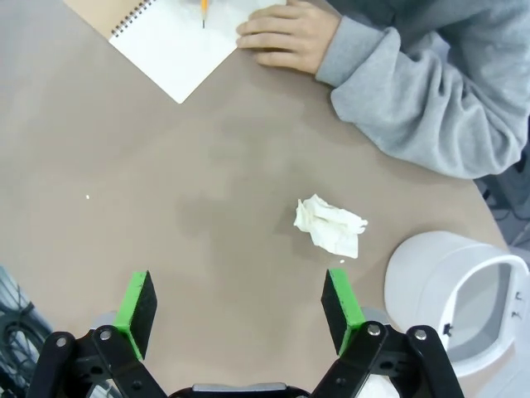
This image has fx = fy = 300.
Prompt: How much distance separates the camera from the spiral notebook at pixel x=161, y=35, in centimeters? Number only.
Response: 31.2

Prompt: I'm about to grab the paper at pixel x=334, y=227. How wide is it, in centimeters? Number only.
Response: 4.6

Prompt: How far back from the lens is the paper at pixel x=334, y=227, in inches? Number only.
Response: 12.7

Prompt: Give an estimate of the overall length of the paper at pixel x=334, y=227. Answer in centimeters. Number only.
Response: 7.8

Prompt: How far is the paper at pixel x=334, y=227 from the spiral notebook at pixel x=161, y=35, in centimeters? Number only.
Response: 30.8

